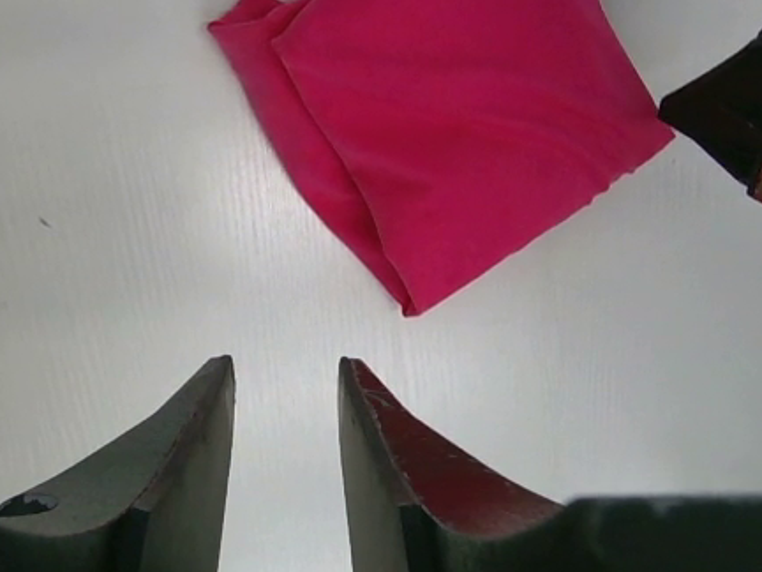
How far laterally do the gripper fingers have to travel to be aligned with the pink cloth @ (450, 101) in centimetres? -> Close to 8.1 cm to the right.
How much more must the gripper move forward for its fingers to be level with the pink cloth @ (450, 101) in centimetres? -> Estimated 21.2 cm.
